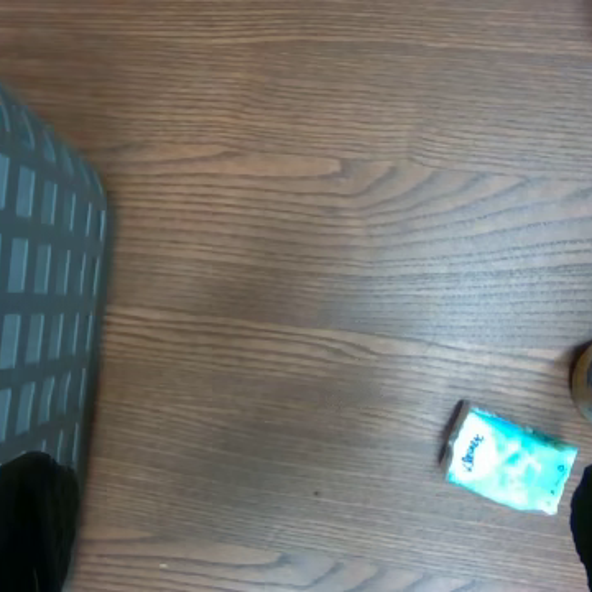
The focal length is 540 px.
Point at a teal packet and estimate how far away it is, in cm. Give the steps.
Pixel: (505, 461)
Edge pixels: (449, 438), (563, 486)
Size in pixels = sqrt((563 - 449)^2 + (486 - 438)^2) = 124 px
Real size: about 7.6 cm
Depth = focal length * real size / size in pixels = 540 * 7.6 / 124 = 33.1 cm
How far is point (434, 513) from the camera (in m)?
0.373
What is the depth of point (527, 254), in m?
0.373
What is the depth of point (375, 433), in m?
0.378
